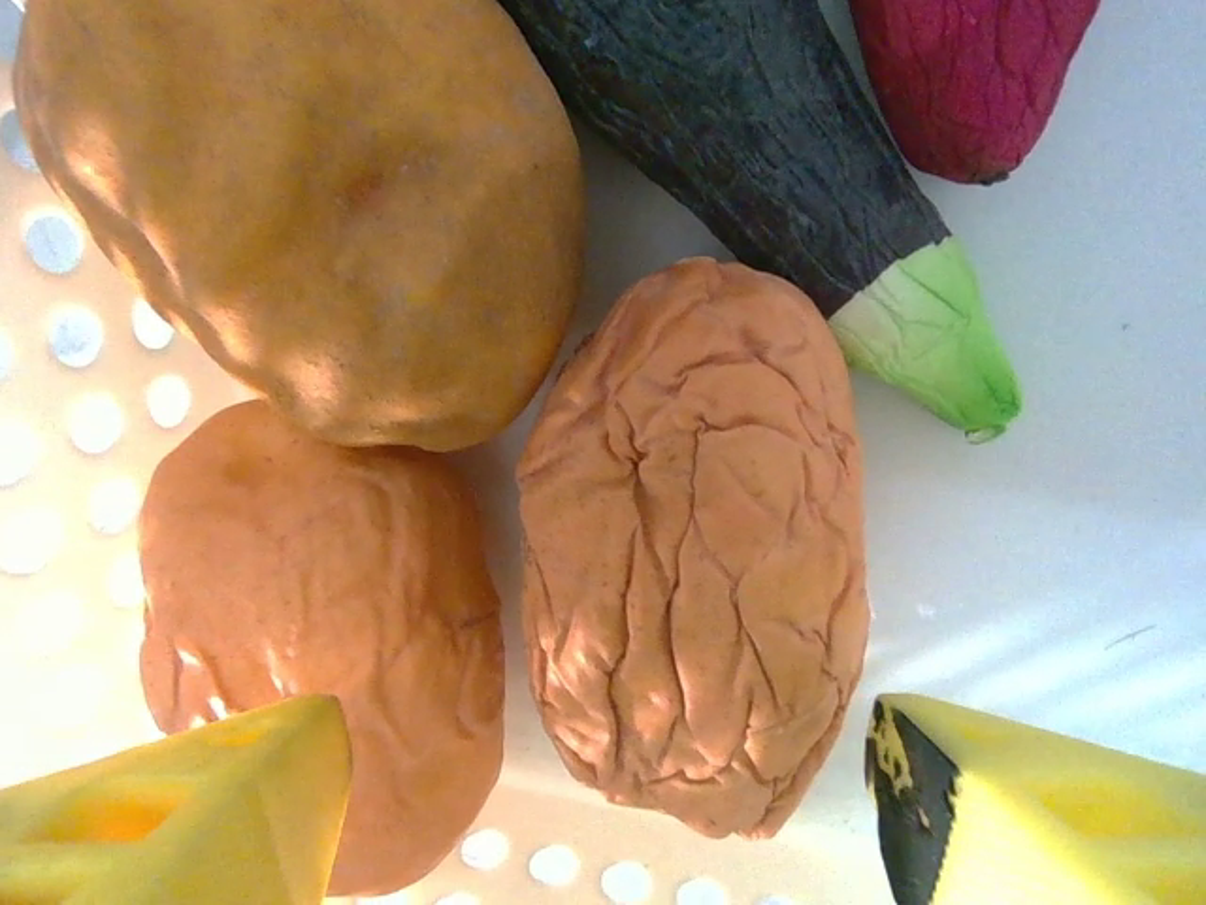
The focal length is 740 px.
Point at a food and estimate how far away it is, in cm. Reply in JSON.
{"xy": [692, 460], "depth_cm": 8.7}
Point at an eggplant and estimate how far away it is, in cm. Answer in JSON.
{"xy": [735, 102], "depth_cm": 9.1}
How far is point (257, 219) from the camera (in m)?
0.085
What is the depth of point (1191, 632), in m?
0.120
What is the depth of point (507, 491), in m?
0.141
